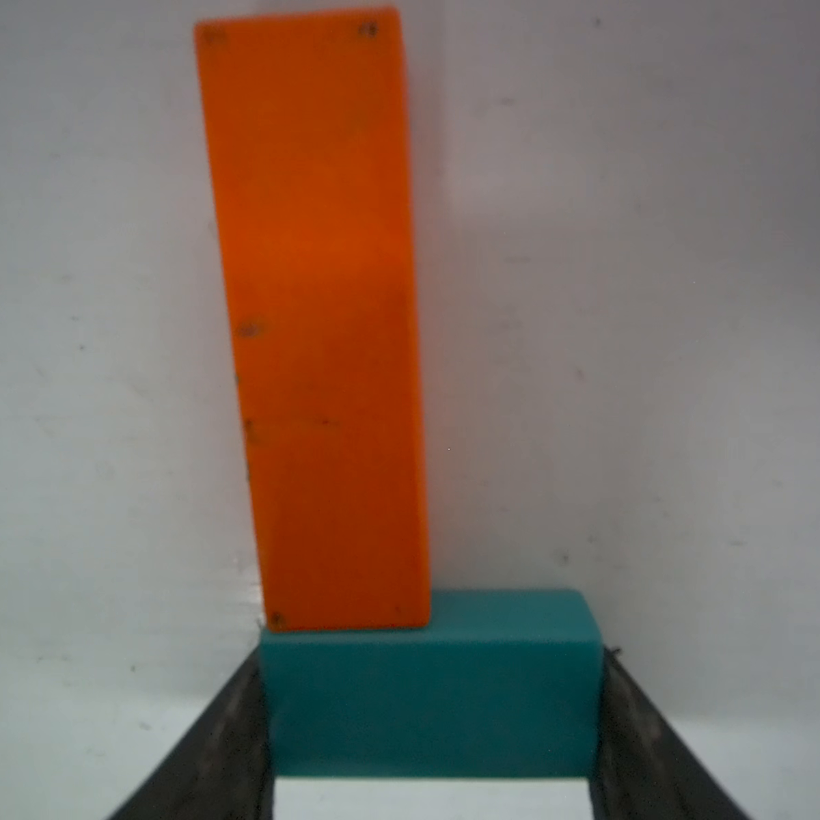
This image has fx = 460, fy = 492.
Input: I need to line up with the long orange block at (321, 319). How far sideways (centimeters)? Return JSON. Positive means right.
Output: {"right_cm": -1.5}
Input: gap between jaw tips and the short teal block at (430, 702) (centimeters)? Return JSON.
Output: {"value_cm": 1.8}
